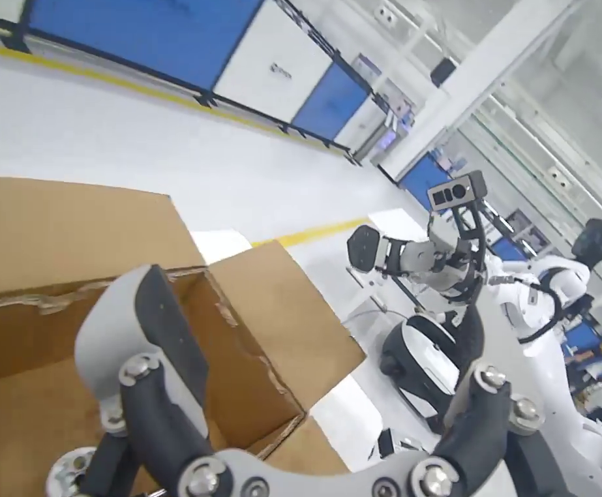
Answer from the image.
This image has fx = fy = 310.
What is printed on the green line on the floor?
The floor line is yellow, with no visible print.
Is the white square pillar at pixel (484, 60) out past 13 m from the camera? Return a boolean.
false
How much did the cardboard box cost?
I can't tell the box's price from the photo.
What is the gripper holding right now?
Nothing that can be seen; its fingers are apart.
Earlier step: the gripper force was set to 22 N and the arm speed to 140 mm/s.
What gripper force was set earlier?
The gripper force was set to 22 N.
